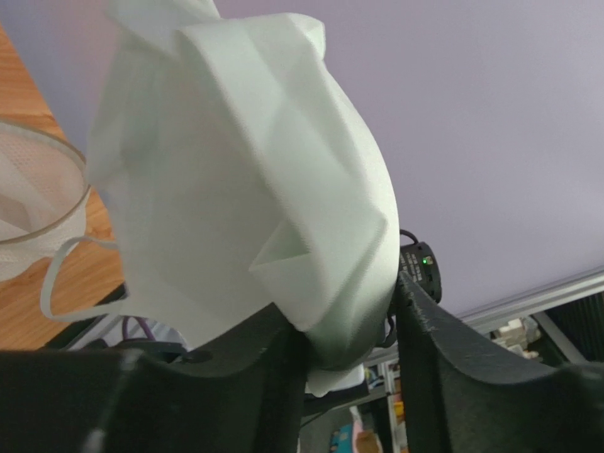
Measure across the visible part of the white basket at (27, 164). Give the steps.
True size ≈ 16.2 cm
Edge pixels: (18, 126), (18, 274)
Size in the image = 274 - 126 = 148 px
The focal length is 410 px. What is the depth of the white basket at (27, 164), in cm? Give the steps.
Depth = focal length × true size / size in the image = 410 × 16.2 / 148 = 44.9 cm
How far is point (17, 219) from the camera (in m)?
0.430
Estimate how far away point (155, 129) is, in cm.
13.3
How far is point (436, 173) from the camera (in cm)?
68.0
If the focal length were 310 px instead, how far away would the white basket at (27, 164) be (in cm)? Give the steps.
Depth = focal length × true size / size in the image = 310 × 16.2 / 148 = 33.9 cm
